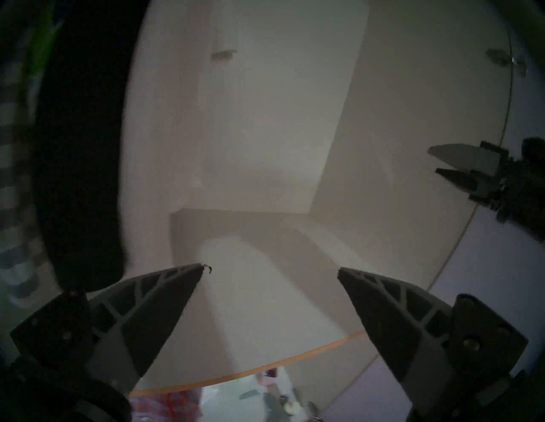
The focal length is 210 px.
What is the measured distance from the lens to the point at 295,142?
0.700 meters

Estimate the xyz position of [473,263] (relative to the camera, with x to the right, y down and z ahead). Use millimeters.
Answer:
(444, 117, 373)

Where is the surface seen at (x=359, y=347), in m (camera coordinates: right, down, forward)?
(0.274, 0.427, 0.587)

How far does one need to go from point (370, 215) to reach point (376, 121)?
290 mm

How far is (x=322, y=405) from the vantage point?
2.309 feet

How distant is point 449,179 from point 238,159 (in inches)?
21.00

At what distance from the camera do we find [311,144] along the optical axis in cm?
73.2

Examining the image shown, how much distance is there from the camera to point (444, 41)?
1.258 ft

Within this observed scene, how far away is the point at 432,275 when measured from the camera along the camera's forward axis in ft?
1.501

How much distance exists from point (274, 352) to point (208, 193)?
0.492 metres

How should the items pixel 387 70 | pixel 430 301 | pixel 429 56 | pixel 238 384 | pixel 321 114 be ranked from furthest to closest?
pixel 238 384, pixel 321 114, pixel 387 70, pixel 429 56, pixel 430 301

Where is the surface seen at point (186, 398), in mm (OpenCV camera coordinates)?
(-307, 683, 620)

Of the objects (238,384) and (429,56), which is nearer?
(429,56)

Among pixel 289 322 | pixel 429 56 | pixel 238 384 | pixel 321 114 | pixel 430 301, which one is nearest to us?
pixel 430 301

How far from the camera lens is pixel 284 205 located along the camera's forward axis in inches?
31.81

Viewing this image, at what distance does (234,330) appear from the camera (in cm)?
31.7

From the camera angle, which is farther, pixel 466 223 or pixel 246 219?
pixel 246 219

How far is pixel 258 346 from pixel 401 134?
0.613m

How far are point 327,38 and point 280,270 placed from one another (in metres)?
0.705

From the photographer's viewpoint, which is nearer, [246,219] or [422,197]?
[422,197]

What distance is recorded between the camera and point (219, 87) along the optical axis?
52.8 centimetres

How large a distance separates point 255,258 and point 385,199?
0.406 m

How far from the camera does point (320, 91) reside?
0.650 meters
